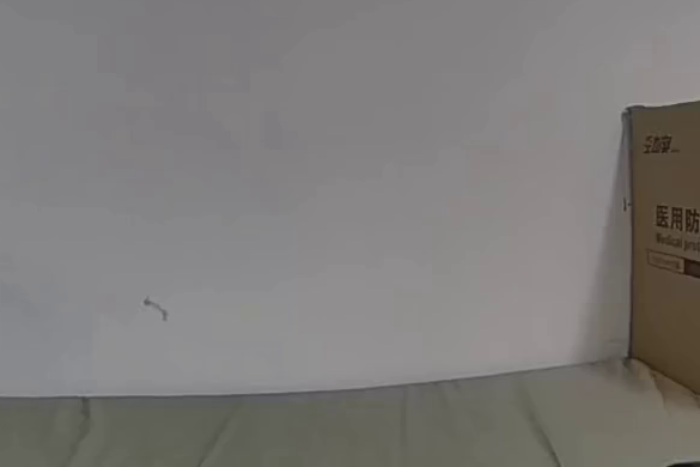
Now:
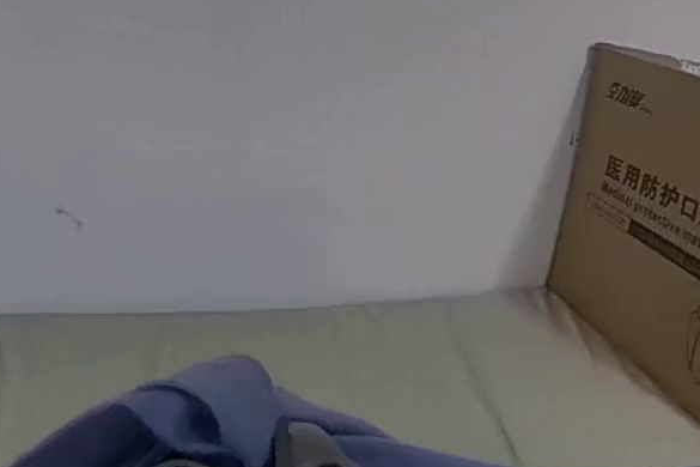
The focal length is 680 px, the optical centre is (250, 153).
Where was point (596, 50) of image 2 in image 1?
[629, 115]
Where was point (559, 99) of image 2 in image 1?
[601, 167]
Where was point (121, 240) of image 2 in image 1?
[201, 327]
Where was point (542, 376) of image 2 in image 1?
[607, 418]
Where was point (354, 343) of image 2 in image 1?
[419, 408]
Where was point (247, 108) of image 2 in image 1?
[302, 202]
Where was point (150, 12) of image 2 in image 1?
[211, 126]
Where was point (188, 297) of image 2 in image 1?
[266, 382]
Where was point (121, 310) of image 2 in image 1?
[205, 395]
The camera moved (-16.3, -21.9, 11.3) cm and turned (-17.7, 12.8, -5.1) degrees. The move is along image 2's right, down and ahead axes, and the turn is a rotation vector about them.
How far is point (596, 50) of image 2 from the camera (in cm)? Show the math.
Same point in image 1: (629, 115)
Lens distortion: too large to triangulate
Estimated depth ~ 117.1 cm
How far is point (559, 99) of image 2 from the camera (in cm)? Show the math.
Same point in image 1: (601, 167)
Lens distortion: too large to triangulate
Estimated depth ~ 118.7 cm
